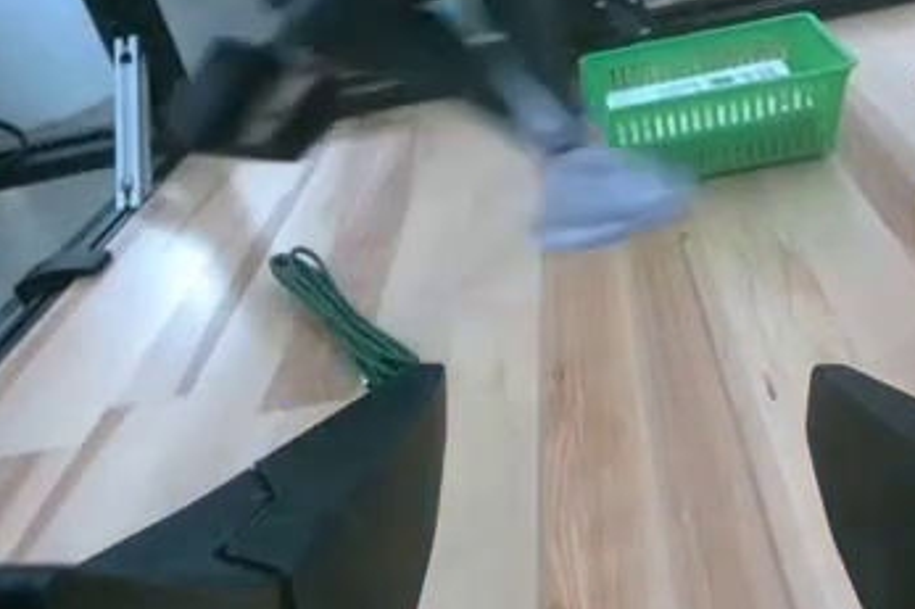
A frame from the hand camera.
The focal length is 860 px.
The distance from the camera to the green bin seen at [718, 98] comes out to 0.473 m.
Relative to the gripper, the green bin seen at [718, 98] is on the right.
